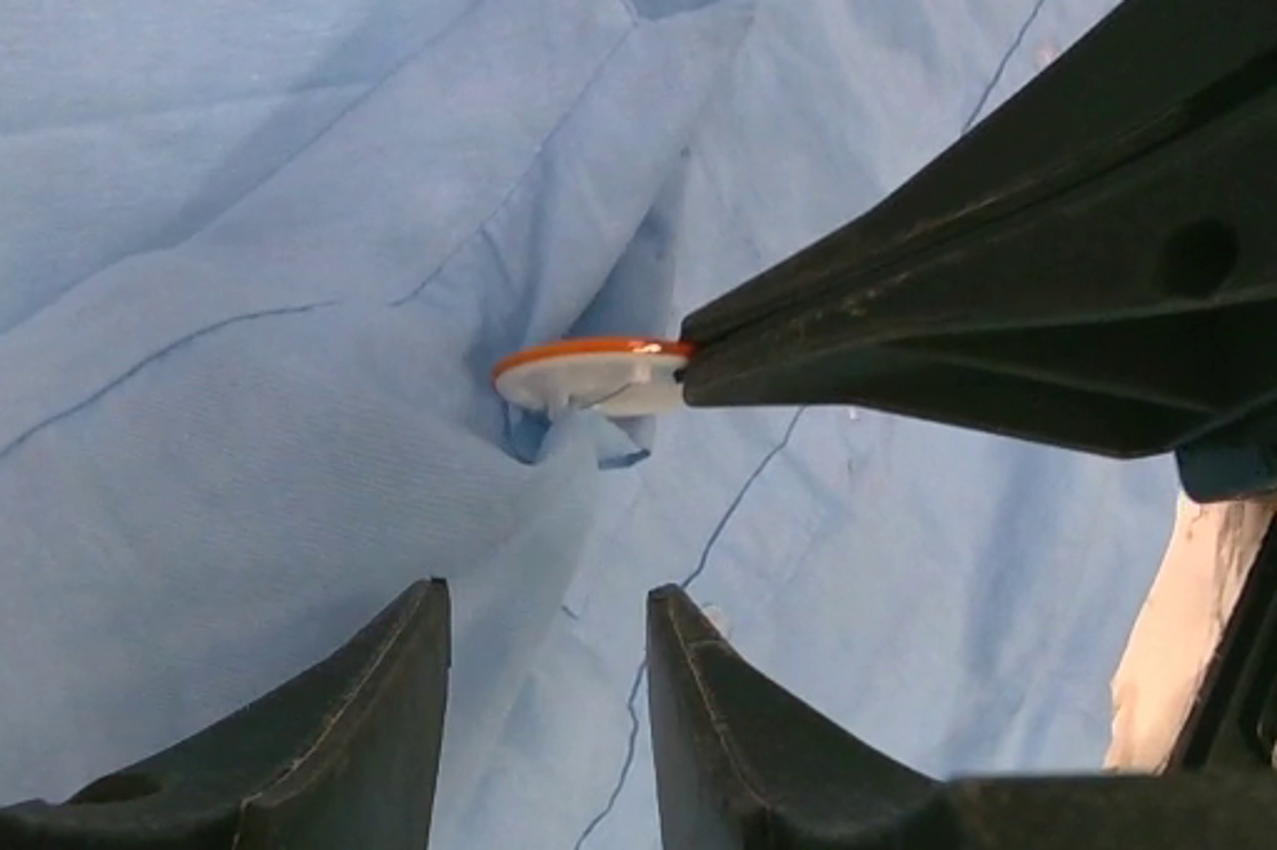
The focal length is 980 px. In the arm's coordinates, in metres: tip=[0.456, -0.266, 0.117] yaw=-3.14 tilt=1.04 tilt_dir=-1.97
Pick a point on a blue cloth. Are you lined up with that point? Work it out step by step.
Blue cloth: at (190, 183)
Spot straight below the gripper: (346, 580)
Gap right in the picture ≈ -0.037 m
Gap up in the picture ≈ 0.085 m
Picture right, in the arm's axes = (cos(yaw), sin(yaw)) = (cos(-3.14), sin(-3.14)) = (-1.000, -0.002)
Picture up, in the arm's axes = (-sin(yaw), cos(yaw)) = (0.002, -1.000)
Move = gap right * picture right + gap up * picture up = -0.037 * (-1.000, -0.002) + 0.085 * (0.002, -1.000) = (0.037, -0.085) m
Target = tip + move = (0.456, -0.266) + (0.037, -0.085) = (0.493, -0.351) m
Length of the move = sqrt(0.037^2 + (-0.085)^2) = 0.093 m
Lined up (within 0.02 m)? 0.093 >= 0.02, so no
